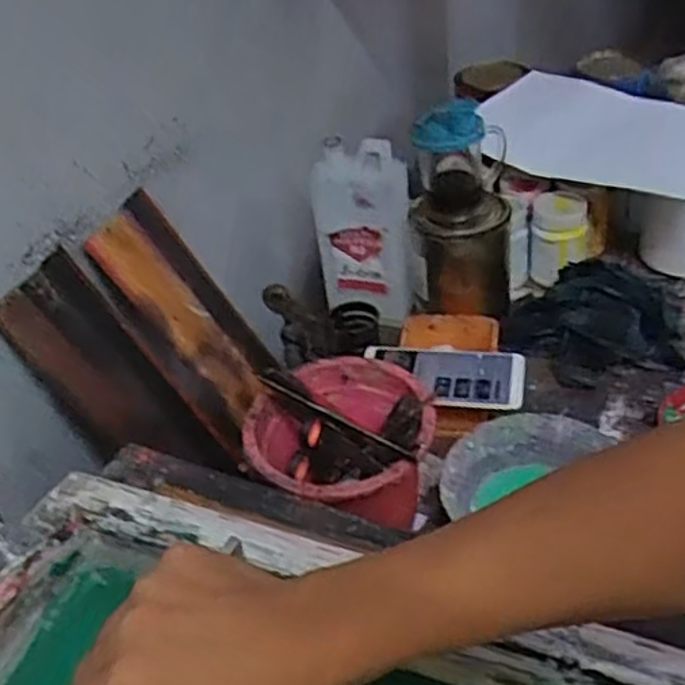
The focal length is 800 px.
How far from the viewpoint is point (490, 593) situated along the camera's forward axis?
32.4 centimetres

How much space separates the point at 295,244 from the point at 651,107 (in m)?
0.459

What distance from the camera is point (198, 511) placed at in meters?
0.504

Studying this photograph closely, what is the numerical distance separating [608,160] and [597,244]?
0.103 meters

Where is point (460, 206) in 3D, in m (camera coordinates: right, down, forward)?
(0.122, -0.140, 0.822)

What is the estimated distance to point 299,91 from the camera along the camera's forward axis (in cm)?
105.4

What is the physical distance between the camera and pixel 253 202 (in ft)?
3.281

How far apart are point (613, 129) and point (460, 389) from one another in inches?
16.49

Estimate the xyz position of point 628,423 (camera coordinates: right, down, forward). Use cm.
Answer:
(27.8, 7.8, 76.9)

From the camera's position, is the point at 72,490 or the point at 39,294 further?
the point at 39,294

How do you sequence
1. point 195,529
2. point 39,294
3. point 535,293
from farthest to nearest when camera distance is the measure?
point 535,293 > point 39,294 > point 195,529

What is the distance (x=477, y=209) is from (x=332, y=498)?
37.6 centimetres

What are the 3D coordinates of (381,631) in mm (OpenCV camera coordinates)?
(16, 119, 330)

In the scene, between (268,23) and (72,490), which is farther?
(268,23)

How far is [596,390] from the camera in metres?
0.800

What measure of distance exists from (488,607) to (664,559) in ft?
0.235

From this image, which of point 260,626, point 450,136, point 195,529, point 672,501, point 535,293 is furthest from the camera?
point 535,293

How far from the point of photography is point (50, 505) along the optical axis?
513 mm

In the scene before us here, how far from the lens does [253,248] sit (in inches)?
41.26

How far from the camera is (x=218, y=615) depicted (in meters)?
0.347

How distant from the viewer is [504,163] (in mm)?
927

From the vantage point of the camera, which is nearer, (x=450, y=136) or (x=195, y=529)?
(x=195, y=529)

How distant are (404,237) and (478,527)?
1.782 feet
